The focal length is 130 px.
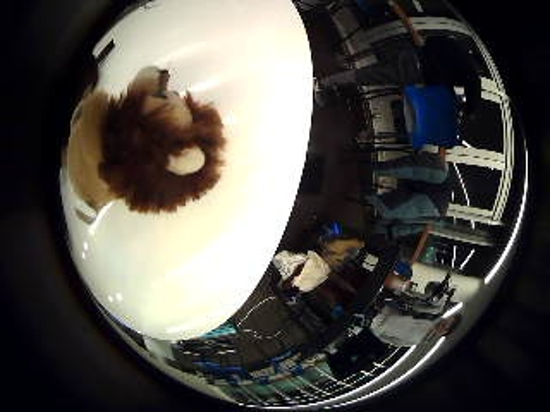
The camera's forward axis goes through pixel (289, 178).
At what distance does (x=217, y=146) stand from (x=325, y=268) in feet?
4.147

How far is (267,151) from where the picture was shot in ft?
0.468

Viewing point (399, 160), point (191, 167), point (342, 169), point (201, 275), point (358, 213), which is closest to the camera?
point (191, 167)

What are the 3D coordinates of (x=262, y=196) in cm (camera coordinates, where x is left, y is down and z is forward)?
(3.4, 2.5, 14.5)

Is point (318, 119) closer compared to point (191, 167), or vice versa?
point (191, 167)

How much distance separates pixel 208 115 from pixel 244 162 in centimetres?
5.9

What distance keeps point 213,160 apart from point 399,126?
2428mm

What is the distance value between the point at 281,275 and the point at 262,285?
0.258 m

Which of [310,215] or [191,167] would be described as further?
[310,215]

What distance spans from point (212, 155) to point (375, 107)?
2455 mm

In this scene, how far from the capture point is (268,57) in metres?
0.126

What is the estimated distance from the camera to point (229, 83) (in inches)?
4.32

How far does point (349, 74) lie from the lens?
888mm

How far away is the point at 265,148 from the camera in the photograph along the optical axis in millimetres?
141

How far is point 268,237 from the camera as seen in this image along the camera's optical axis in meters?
0.155

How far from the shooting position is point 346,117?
1.443 metres

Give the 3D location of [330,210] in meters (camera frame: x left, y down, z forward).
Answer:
(-0.436, 0.398, 1.375)

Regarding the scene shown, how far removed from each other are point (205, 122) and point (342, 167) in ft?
4.962

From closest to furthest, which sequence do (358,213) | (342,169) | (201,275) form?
(201,275) < (342,169) < (358,213)

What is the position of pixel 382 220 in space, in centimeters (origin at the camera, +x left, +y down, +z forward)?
(-85.6, 43.5, 102.1)

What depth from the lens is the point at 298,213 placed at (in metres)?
1.120

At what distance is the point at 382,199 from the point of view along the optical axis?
945 mm

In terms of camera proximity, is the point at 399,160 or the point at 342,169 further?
the point at 342,169
